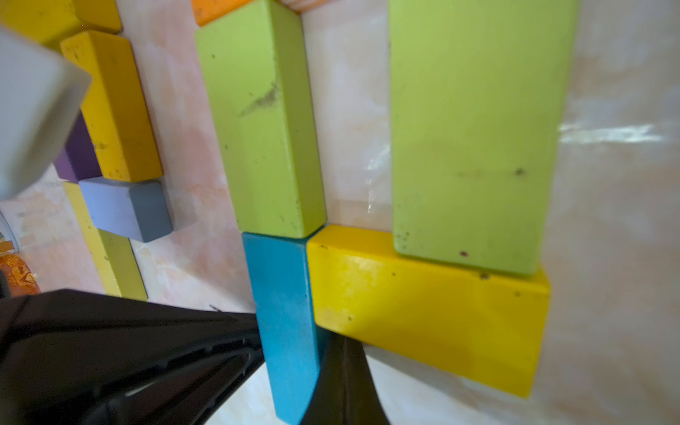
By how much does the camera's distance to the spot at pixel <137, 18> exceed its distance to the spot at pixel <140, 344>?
1.1 in

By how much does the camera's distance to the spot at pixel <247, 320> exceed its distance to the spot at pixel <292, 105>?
1.4 in

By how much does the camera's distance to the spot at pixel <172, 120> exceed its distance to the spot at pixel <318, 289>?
1.3 in

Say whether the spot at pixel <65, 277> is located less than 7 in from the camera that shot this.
No

